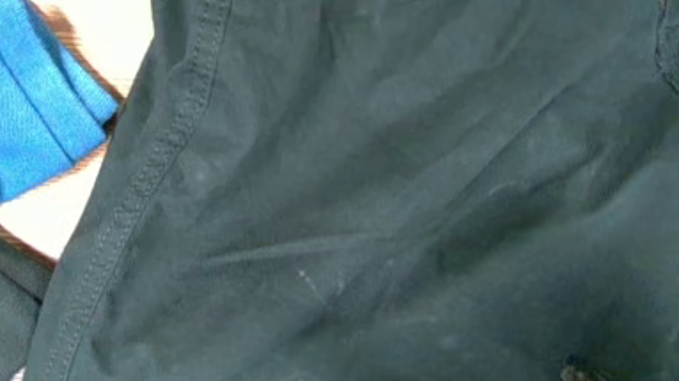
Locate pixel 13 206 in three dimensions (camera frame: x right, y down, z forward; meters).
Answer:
(-0.147, 0.007, 0.246)

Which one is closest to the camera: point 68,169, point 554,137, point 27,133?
point 27,133

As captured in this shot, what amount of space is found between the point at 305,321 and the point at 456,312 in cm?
6.8

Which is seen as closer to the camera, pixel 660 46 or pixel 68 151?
pixel 68 151

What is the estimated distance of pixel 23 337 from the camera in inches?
8.96

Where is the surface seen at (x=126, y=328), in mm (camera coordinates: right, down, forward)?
(-89, 58, 234)

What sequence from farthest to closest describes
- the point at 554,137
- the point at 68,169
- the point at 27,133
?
the point at 554,137 > the point at 68,169 > the point at 27,133

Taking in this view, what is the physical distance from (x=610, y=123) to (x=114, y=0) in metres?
0.239

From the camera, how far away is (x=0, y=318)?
0.740 ft

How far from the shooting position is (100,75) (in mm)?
257

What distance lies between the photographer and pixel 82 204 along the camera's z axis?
254 millimetres

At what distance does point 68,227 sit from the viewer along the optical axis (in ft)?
0.829

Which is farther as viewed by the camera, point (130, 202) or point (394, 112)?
point (394, 112)

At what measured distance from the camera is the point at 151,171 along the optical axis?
0.232 m

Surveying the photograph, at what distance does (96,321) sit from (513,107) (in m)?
0.205

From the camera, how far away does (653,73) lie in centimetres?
28.4

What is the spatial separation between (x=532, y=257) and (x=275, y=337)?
0.394 feet

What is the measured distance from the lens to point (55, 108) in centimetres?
23.3

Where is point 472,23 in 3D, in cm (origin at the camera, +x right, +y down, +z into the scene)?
(6.1, -7.7, 27.1)

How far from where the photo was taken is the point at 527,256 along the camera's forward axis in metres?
0.267

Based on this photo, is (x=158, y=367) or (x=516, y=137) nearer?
(x=158, y=367)

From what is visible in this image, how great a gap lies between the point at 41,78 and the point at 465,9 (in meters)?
0.191

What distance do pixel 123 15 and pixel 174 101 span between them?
0.204ft
